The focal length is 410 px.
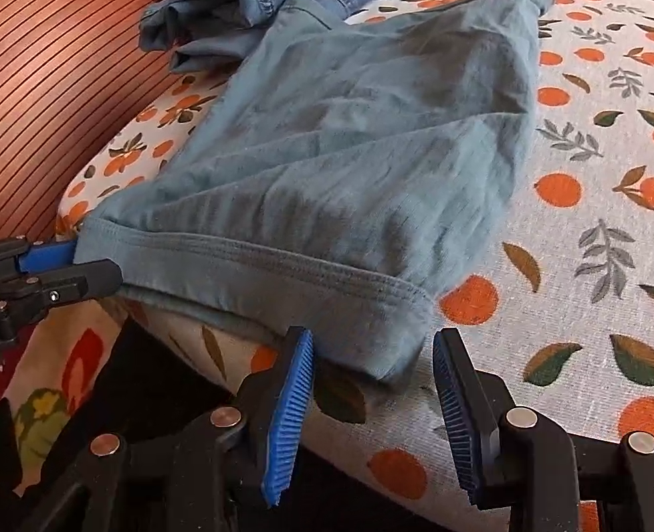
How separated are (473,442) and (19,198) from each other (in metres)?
0.825

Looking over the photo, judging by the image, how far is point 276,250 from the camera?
16.5 centimetres

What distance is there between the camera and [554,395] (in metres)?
0.113

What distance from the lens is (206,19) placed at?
0.345 m

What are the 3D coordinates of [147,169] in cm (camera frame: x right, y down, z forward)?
(-14.3, -7.4, 30.7)

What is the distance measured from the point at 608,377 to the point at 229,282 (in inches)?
5.83

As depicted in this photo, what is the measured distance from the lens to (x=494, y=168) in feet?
0.527

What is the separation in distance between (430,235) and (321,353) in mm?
55

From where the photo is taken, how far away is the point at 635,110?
17.2 centimetres

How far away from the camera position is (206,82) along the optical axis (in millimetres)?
384

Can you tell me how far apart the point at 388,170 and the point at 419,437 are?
0.103 meters

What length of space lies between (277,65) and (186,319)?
0.658ft

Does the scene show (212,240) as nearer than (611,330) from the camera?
No

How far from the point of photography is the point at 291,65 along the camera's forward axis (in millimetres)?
283

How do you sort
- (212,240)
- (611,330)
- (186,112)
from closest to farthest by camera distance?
(611,330) < (212,240) < (186,112)

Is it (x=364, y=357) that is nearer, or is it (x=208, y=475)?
(x=208, y=475)

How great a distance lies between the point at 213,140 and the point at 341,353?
183 millimetres

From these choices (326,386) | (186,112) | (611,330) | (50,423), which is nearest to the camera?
(611,330)

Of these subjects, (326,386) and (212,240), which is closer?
(326,386)

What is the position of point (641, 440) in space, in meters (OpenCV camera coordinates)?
(0.062, 0.037, 0.062)

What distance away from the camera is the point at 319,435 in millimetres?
146

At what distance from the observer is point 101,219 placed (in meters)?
0.219

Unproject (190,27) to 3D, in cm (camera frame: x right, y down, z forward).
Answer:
(-14.1, -23.2, 35.5)
